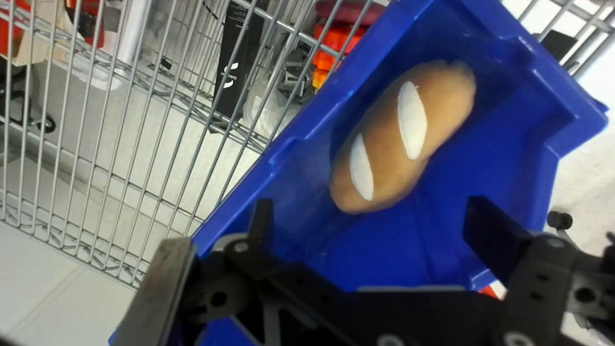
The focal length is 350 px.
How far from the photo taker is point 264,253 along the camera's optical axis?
0.113 meters

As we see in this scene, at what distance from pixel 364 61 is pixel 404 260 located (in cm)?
18.0

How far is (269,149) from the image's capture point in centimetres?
19.5

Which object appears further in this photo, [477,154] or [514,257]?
[477,154]

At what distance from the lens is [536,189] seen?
21.7 centimetres

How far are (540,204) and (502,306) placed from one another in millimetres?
165

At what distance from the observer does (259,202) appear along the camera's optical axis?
15.0 cm

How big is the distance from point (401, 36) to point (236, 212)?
135 millimetres

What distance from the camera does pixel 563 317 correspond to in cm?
7.7

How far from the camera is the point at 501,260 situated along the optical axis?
0.435 ft

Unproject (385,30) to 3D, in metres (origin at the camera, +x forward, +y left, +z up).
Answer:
(0.184, -0.040, 0.075)

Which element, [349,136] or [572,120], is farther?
[349,136]

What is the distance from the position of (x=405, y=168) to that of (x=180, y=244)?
18.1 centimetres

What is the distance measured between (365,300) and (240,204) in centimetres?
13.4

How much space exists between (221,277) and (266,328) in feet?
0.074

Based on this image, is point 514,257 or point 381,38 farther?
point 381,38

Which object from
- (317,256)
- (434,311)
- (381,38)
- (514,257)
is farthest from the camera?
(317,256)

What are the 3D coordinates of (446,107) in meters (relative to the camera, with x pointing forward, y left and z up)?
(0.239, -0.094, 0.045)

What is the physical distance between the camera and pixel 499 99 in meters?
0.253

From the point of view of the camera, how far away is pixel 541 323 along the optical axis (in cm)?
7.3

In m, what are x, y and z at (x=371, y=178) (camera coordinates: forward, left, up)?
(0.265, -0.048, -0.003)

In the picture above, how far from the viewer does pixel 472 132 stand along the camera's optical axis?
0.275 metres

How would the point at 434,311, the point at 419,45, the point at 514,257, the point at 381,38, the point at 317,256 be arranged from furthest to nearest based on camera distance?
1. the point at 317,256
2. the point at 419,45
3. the point at 381,38
4. the point at 514,257
5. the point at 434,311
